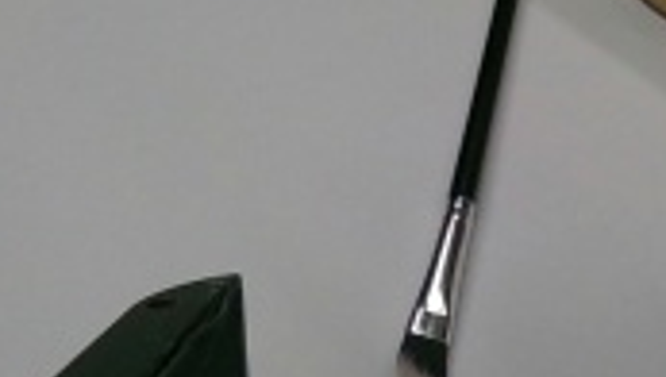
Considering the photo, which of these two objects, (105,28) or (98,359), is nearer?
(98,359)

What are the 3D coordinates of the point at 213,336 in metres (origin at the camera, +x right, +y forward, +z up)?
(-0.012, 0.089, -0.016)

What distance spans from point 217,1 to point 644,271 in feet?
0.544

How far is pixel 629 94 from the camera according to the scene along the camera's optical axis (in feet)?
0.752

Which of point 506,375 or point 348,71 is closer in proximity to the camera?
point 506,375

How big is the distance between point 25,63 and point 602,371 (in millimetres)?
196

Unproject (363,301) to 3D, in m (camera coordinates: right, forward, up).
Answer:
(0.008, 0.193, -0.026)

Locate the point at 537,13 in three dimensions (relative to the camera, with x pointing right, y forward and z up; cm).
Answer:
(6.4, 26.0, 5.5)

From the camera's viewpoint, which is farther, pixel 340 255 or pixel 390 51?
pixel 390 51

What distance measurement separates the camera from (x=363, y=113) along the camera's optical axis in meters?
0.238

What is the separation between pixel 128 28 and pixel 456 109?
0.364ft

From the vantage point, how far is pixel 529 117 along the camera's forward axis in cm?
22.8

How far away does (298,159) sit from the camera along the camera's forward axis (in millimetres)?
228

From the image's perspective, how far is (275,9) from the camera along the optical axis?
27.7 centimetres

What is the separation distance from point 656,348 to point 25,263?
0.498ft

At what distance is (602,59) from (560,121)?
0.030m

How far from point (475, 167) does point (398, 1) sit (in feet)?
0.268

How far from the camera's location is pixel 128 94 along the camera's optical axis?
0.845 feet

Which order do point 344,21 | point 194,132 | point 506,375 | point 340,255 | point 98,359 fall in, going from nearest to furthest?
point 98,359 → point 506,375 → point 340,255 → point 194,132 → point 344,21

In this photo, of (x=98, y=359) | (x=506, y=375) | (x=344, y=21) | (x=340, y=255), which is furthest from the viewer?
(x=344, y=21)

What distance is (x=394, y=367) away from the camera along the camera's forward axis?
17.9cm

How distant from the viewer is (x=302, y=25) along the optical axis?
270 millimetres

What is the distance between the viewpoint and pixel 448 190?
212 millimetres
